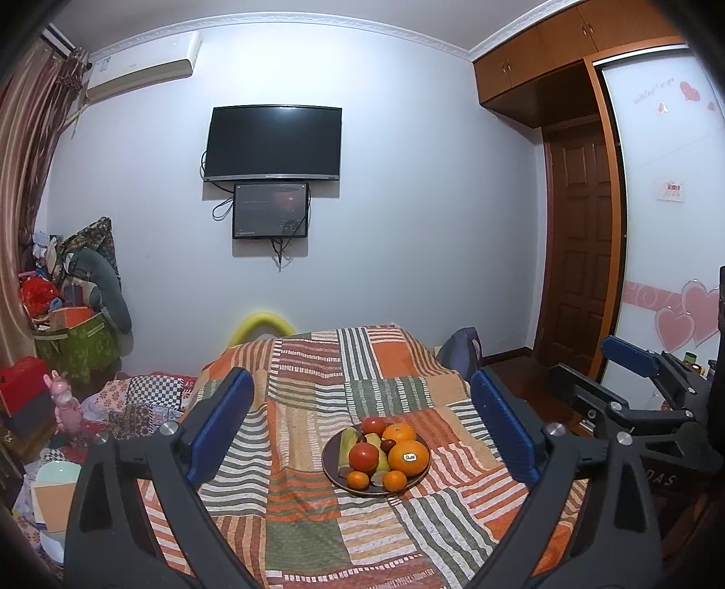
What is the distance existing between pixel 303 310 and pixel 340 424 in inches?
40.90

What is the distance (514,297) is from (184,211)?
7.744 ft

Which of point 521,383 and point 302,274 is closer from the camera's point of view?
point 302,274

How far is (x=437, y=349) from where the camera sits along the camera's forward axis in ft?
5.974

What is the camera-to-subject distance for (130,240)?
1.145 meters

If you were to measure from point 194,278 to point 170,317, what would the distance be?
0.277m

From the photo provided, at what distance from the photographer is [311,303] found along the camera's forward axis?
1.544 metres

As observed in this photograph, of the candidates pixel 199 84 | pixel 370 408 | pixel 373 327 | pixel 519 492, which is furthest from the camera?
pixel 199 84

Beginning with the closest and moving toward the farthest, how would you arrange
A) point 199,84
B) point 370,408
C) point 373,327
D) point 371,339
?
point 370,408 < point 371,339 < point 373,327 < point 199,84

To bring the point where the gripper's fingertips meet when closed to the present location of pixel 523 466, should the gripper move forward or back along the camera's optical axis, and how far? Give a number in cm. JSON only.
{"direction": "back", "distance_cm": 6.0}

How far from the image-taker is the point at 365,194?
4.967 feet

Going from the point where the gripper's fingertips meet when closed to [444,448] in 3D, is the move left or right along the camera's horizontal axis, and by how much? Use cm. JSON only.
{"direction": "right", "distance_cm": 15.5}

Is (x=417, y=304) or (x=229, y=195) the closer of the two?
(x=229, y=195)

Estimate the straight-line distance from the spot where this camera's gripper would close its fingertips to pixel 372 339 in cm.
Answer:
78.6

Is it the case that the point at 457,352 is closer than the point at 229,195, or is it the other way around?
the point at 229,195

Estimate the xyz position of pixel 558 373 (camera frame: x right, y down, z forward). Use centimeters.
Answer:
(11.0, 4.6, 12.4)

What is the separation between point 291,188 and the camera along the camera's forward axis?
1.316 m

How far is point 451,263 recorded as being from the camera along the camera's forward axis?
1.766m

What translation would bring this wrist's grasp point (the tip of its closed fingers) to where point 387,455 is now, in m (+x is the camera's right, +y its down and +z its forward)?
(0.042, 0.248, 0.293)

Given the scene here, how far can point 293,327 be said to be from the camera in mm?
1538

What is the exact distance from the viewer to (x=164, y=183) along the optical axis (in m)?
1.158

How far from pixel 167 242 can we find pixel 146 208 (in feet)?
0.814

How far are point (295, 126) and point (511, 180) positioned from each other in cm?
159.5

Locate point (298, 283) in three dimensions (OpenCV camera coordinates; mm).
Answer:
(-356, -46, 1502)

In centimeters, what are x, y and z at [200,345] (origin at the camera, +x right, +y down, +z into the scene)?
(-94.3, 30.9, 138.7)

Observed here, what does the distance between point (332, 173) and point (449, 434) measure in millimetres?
1309

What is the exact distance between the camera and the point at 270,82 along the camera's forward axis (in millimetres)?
1212
